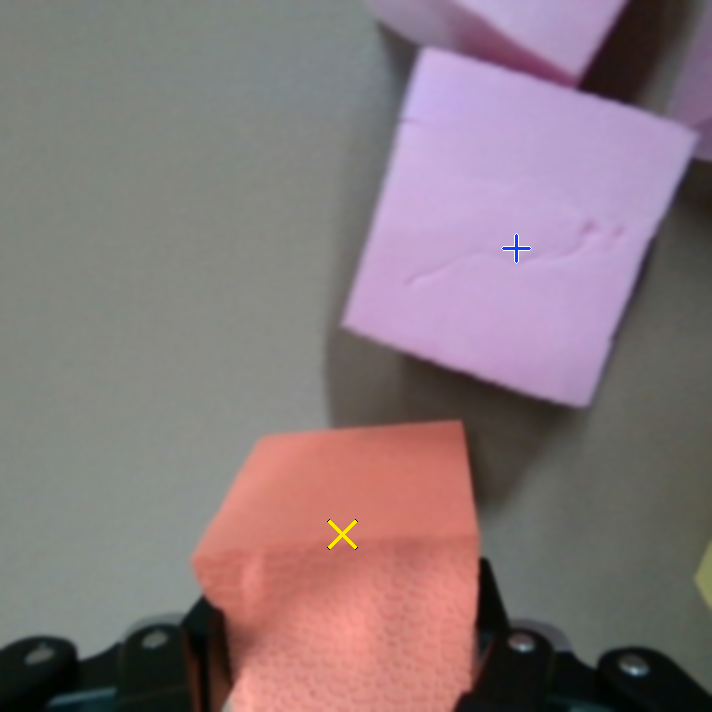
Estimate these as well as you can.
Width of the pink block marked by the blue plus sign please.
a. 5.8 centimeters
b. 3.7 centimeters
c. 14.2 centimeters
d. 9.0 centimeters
a
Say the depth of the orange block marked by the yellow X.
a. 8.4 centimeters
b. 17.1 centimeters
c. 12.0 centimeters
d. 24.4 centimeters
c
